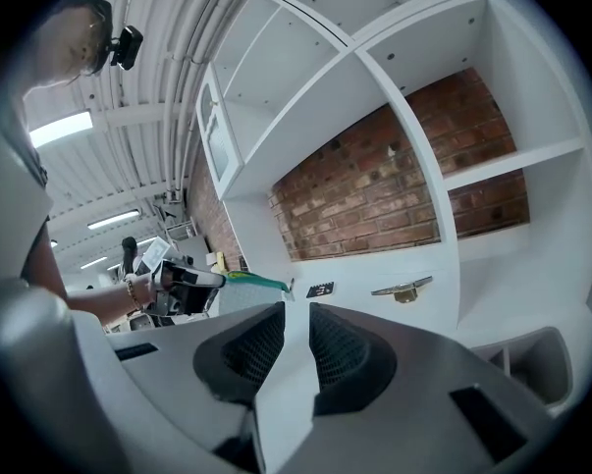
Q1. The pouch at x=256, y=280 or the spot at x=244, y=313, which one's closer? Reply in plain English.
A1. The spot at x=244, y=313, it seems.

Q2. Depth to the spot at x=219, y=289, please. I need it in mm. Reply in plain English.
A2. About 255 millimetres from the camera.

Q3. For this photo, is the spot at x=212, y=160 or the spot at x=166, y=199 closer to the camera? Reply in plain English.
A3. The spot at x=212, y=160 is nearer.

Q4. How far back from the spot at x=171, y=272 is the spot at x=190, y=177 along the optical axis in mm? Reply in plain English.
A4. By about 2032 millimetres.

Q5. The spot at x=221, y=184 from the pouch at x=256, y=280, distance in mm? Reply in plain English.
A5. My estimate is 492 millimetres.

Q6. Distance of the spot at x=221, y=184 from the lens in mm? Reply in plain English.
A6. Its depth is about 577 millimetres.

Q7. Now find how far the spot at x=219, y=289 is from the spot at x=166, y=199. I need it in mm. Reply in plain English.
A7. roughly 4200 millimetres

